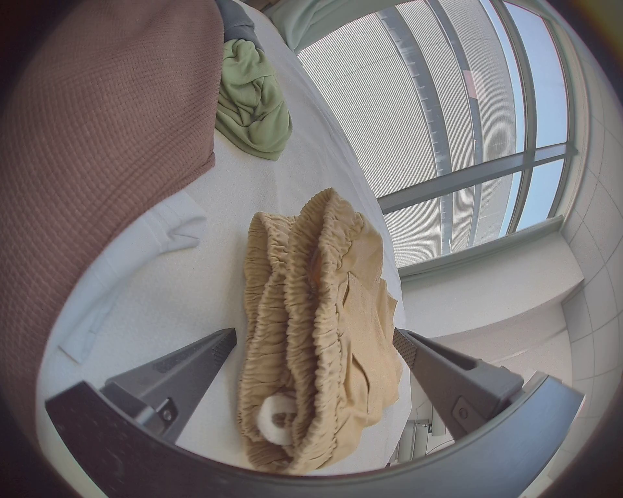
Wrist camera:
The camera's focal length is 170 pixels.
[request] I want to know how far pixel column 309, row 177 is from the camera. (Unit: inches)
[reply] 8.6
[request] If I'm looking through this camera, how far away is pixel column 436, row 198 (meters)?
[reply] 1.216
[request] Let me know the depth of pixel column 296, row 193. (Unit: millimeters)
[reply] 181
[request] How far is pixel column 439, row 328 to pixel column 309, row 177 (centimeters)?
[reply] 214.8
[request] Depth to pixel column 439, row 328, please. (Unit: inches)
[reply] 58.5
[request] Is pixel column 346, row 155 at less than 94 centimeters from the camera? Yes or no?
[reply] yes
